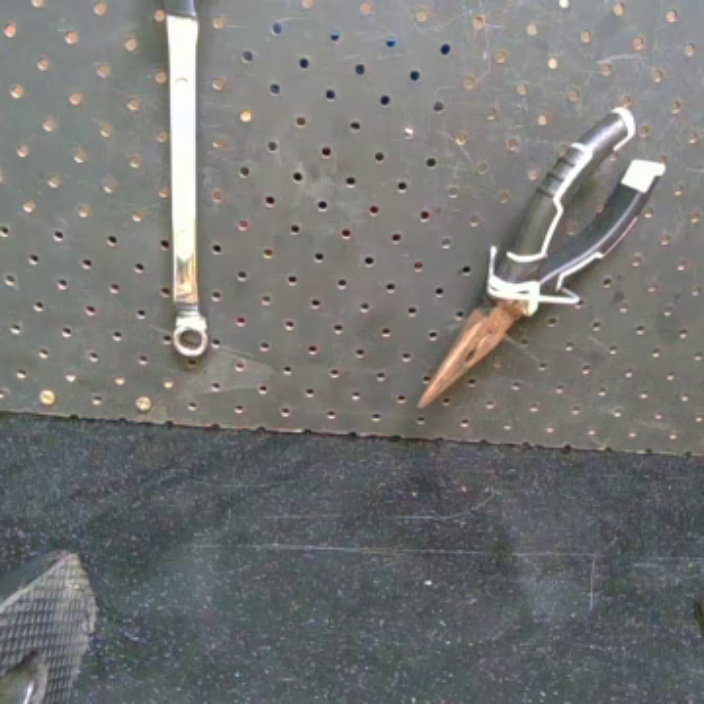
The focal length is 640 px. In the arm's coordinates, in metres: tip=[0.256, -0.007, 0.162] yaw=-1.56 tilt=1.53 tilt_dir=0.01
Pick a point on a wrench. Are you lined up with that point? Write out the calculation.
Wrench: at (182, 176)
Where the gripper would land, going straight down: below the image
Offset right in the image ≈ -0.103 m
Offset up in the image ≈ 0.240 m
Image right, in the arm's axes = (cos(yaw), sin(yaw)) = (cos(-1.56), sin(-1.56)) = (0.011, -1.000)
Image up, in the arm's axes = (-sin(yaw), cos(yaw)) = (1.000, 0.011)
Move = offset right × image right + offset up × image up = -0.103 × (0.011, -1.000) + 0.240 × (1.000, 0.011) = (0.239, 0.106) m
Goal = tip + move = (0.256, -0.007) + (0.239, 0.106) = (0.495, 0.099) m
Length of the move = √(0.239² + 0.106²) = 0.261 m
Lined up (within 0.02 m)? 0.261 ≥ 0.02, so no
